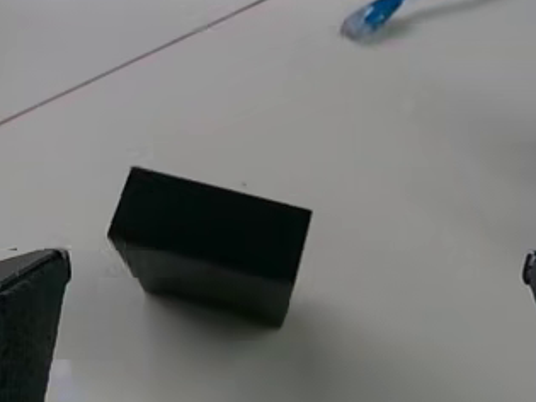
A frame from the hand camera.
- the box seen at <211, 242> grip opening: 40 millimeters
